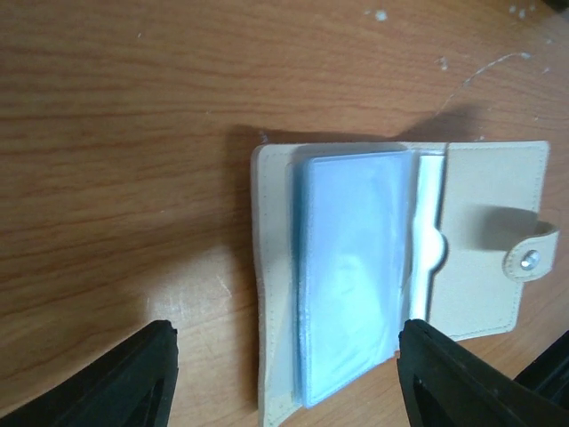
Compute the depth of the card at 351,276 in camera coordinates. About 13.1 centimetres.
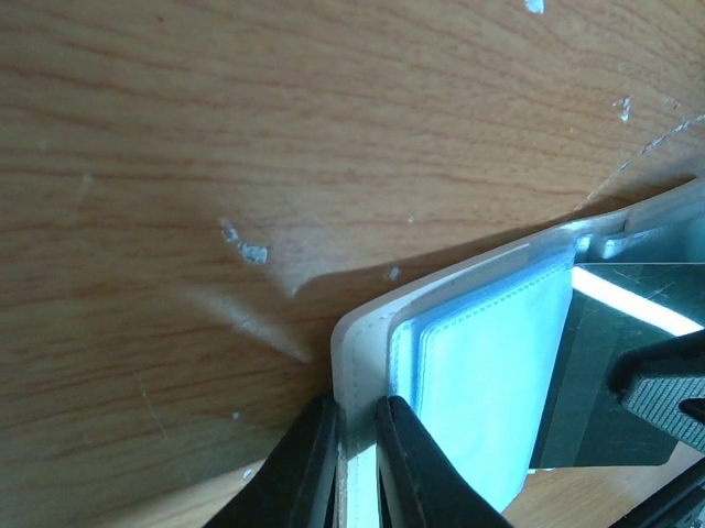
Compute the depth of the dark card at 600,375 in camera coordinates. About 13.6 centimetres.
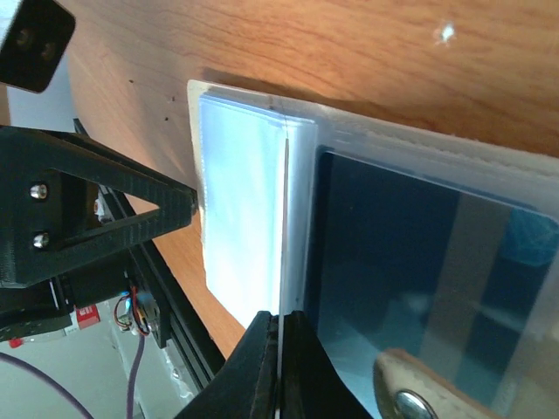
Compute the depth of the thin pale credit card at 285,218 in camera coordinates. About 11.2 centimetres.
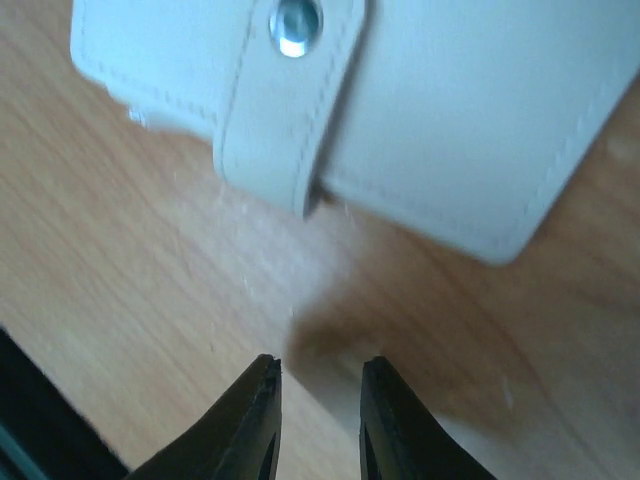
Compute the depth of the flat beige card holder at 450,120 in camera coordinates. About 6.6 centimetres.
